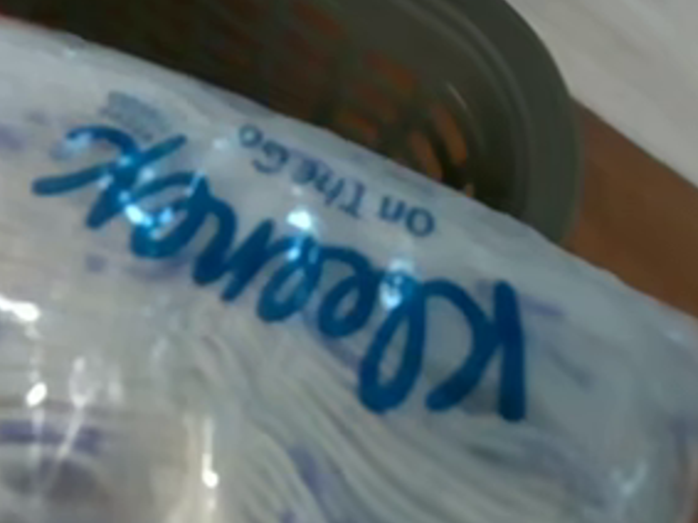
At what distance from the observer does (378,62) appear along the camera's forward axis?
0.311 m

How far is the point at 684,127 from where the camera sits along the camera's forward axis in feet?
1.909

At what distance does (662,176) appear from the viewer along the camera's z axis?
1.990 feet

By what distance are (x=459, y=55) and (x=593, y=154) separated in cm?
35.9

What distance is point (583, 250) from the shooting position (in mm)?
577

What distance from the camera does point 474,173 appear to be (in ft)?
0.956

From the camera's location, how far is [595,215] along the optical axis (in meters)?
0.587

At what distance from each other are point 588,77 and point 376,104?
322 millimetres

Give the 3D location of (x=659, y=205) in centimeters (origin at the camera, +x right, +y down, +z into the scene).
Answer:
(23.4, -4.2, 59.9)

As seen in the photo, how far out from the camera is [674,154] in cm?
61.0

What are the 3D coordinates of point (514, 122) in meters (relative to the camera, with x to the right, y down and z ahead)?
(0.054, -0.046, 0.263)

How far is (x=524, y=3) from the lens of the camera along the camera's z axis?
22.54 inches

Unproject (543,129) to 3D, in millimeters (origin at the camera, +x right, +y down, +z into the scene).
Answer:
(64, -43, 260)

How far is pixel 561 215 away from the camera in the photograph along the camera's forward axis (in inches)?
9.98
